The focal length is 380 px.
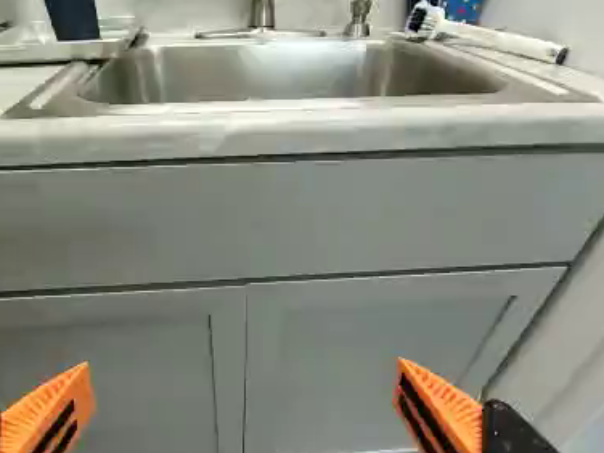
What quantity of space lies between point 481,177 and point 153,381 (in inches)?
20.93

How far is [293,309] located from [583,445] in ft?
1.674

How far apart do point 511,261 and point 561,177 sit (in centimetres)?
12.2

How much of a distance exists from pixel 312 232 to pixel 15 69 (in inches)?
19.12

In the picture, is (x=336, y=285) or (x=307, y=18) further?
(x=307, y=18)

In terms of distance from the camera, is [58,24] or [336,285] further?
[58,24]

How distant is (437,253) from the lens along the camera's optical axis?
542 millimetres

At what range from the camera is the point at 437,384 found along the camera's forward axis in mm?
155

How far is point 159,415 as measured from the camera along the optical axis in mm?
601

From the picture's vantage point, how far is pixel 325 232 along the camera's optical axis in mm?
487

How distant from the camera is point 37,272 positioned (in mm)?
422

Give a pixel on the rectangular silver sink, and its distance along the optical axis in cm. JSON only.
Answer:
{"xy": [273, 74], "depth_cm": 81.8}

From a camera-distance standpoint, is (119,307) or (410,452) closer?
(119,307)

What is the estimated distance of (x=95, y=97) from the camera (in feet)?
1.621

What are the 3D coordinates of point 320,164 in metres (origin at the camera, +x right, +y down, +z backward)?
(0.017, -0.064, -0.431)

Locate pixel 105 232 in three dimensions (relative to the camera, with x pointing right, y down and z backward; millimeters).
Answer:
(-225, 5, -417)

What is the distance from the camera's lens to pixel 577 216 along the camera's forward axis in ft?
1.827

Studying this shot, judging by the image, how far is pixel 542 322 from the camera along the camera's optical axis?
66.9 centimetres
